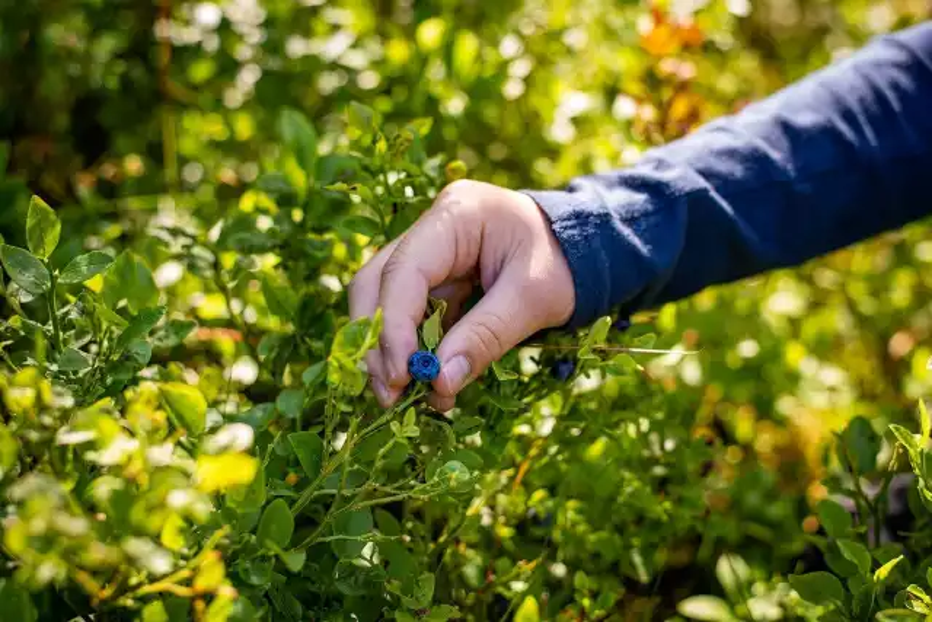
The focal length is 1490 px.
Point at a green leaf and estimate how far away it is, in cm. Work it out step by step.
Location: (353, 353)
Endpoints: (338, 386), (379, 309)
Apparent span = sqrt((379 - 338)^2 + (386 - 309)^2) = 87 px
True span ≈ 4.0 cm
Depth = focal length * true span / apparent span = 1490 * 4.0 / 87 = 68.5 cm
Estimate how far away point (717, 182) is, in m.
0.94
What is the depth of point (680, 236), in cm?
91.7
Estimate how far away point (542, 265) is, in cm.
82.8
